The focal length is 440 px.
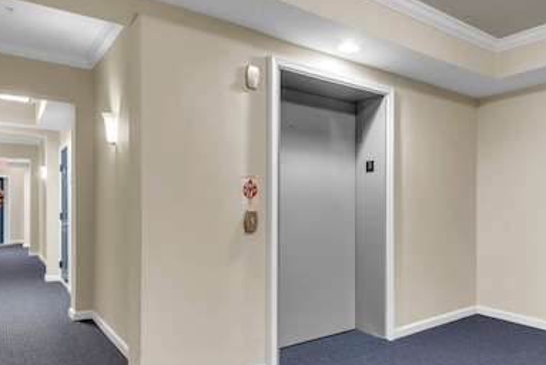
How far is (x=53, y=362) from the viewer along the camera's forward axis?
3.51 m

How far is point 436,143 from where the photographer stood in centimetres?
405

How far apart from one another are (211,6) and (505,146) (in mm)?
3099

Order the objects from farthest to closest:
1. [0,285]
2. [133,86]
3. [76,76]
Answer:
[0,285] > [76,76] > [133,86]

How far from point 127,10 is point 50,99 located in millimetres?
2234

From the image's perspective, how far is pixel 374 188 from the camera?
12.5ft

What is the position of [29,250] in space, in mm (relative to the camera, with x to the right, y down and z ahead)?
(-5637, 1641, 11315)

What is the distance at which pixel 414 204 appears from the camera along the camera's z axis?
386 centimetres

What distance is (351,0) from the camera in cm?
288

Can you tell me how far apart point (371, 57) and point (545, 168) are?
6.49 feet

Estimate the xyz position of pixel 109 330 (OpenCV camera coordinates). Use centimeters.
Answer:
(-141, 131, 406)

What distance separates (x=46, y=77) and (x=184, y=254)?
2715 mm

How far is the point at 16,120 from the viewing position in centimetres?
709

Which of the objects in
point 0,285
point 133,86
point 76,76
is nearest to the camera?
point 133,86

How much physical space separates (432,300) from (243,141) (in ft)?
7.88

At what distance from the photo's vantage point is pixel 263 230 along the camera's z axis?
9.83 feet

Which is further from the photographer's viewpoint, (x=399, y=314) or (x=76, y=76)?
(x=76, y=76)

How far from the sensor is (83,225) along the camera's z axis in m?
4.61

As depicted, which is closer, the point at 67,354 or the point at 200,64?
the point at 200,64

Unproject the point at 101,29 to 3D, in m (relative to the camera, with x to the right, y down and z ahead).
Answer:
(-1.32, -1.21, 3.83)

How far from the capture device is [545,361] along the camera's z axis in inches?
115

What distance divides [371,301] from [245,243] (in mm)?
1540
